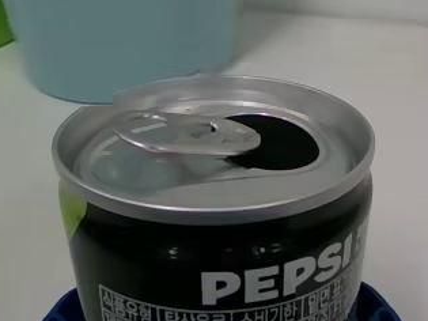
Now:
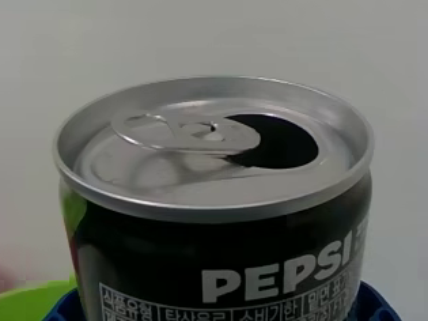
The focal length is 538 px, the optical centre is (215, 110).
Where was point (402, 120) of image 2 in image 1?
out of view
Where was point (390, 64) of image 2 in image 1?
out of view
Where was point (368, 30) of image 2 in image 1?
out of view
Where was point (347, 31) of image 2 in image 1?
out of view
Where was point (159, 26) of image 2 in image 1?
out of view
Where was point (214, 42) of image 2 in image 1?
out of view
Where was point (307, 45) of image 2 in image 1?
out of view
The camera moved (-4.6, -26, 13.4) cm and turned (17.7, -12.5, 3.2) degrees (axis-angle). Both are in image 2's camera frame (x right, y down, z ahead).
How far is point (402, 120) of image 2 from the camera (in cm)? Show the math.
In image 1: out of view, so can't triangulate
Estimated depth ≈ 24.3 cm
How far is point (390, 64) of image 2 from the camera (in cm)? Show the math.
In image 1: out of view, so can't triangulate
Estimated depth ≈ 23.9 cm
